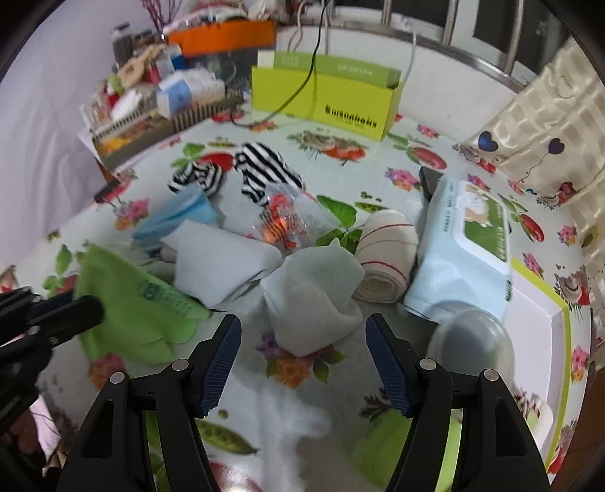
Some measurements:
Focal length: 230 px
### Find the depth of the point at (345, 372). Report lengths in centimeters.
14.7 cm or so.

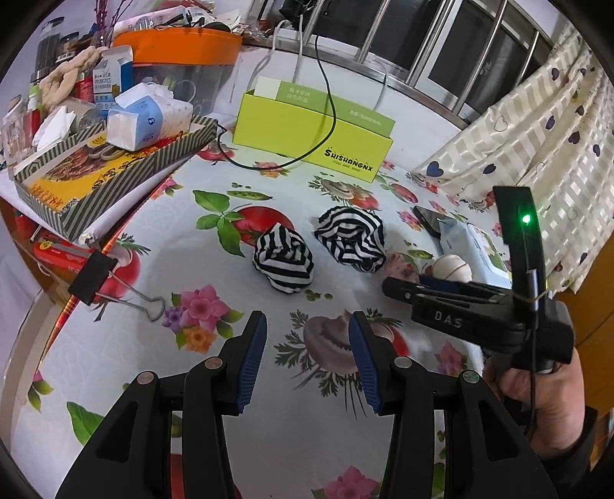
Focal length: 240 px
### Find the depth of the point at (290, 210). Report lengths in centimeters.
27.7 cm or so.

